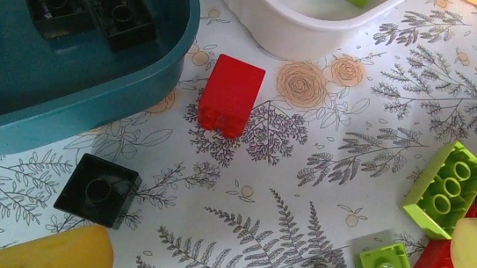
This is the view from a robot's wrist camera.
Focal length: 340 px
Is the lone red brick @ [230, 94] misaligned with the gripper's forward direction by a distance of more than 1 cm? Format: JSON
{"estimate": true}

From the camera's view, compared with the lone red brick @ [230, 94], is the loose black brick @ [97, 191] right or left? Format: JSON
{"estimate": "left"}

Quick check: if the gripper pushes 25 cm straight ahead, do the fingertips go beyond the lone red brick @ [230, 94]? Format: JSON
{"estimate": true}

Considering only the image's vertical axis, to reach the lone red brick @ [230, 94], which way does the loose black brick @ [97, 191] need to move? Format: JSON
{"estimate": "up"}

